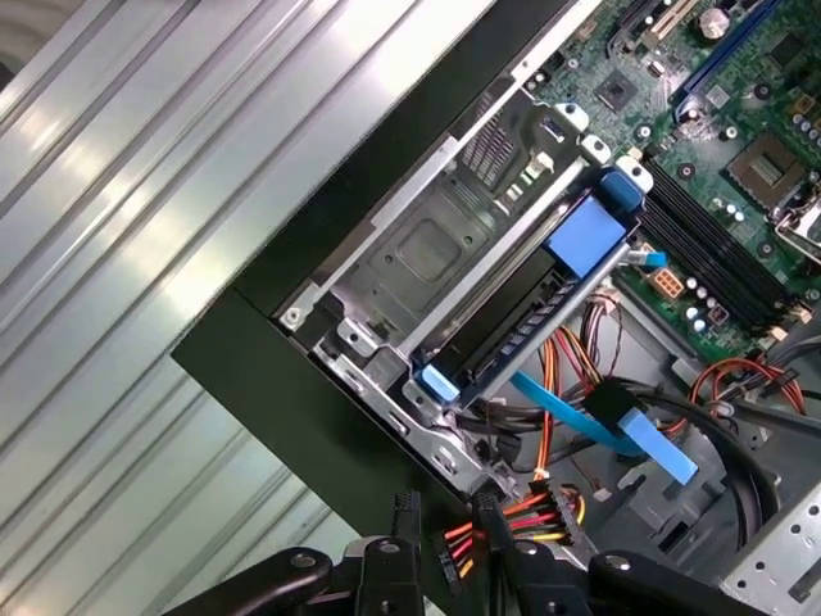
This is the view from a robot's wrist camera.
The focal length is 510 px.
Input: In the picture, is moving to the processor chip at (765, 170) from the centre a move towards or away from the right edge?
Output: towards
Input: If one arm comes in from the left edge of the photo and another from the right, which arm is farther from the processor chip at (765, 170), left or right?
Output: left
